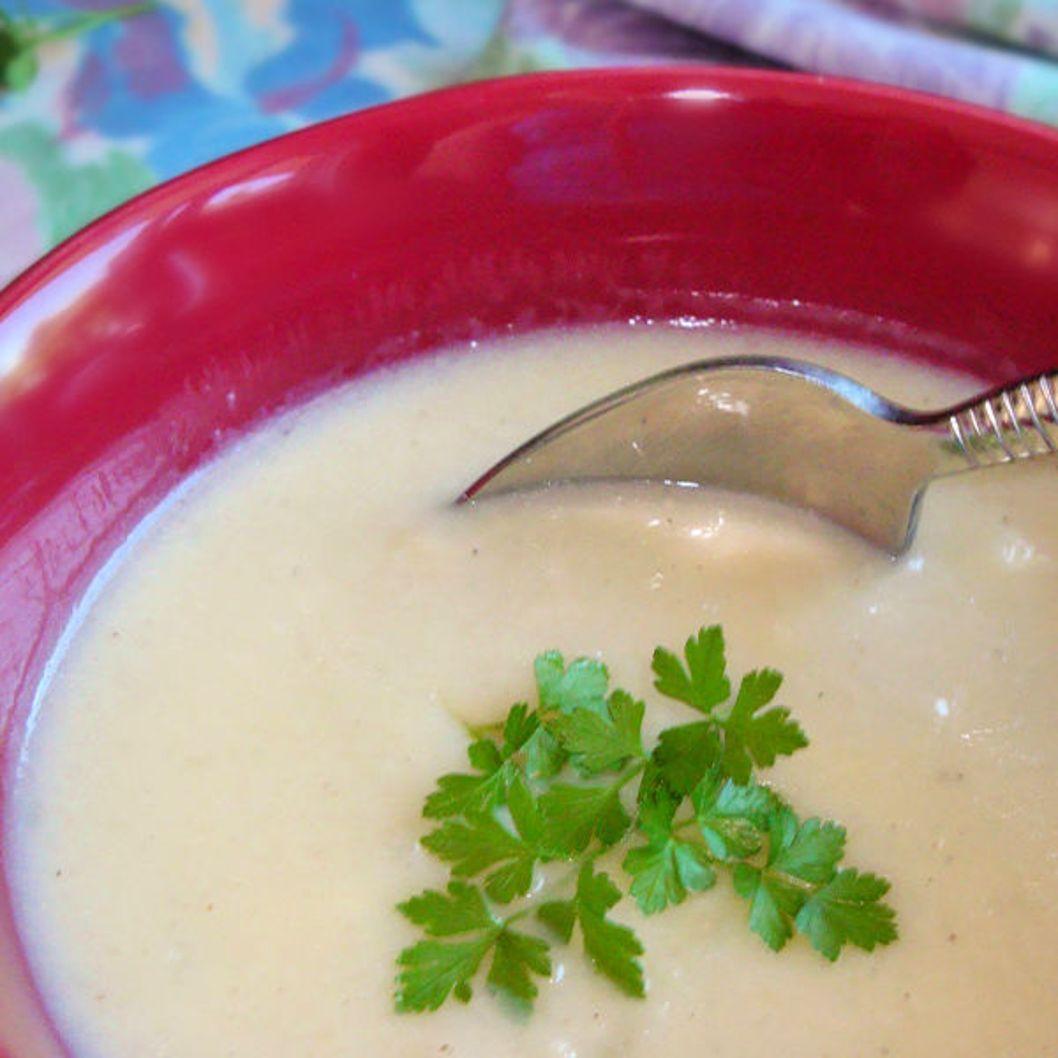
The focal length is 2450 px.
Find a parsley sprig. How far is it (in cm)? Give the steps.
Location: (625, 827)
Opposite edges: (399, 905), (836, 824)
Size in the image = sqrt((836 - 399)**2 + (905 - 824)**2) = 444 px
Physical size ~ 5.5 cm
Depth = focal length * physical size / size in the image = 2450 * 5.5 / 444 = 30.3 cm
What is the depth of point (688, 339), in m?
0.374
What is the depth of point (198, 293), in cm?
34.3
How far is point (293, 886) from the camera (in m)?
0.309
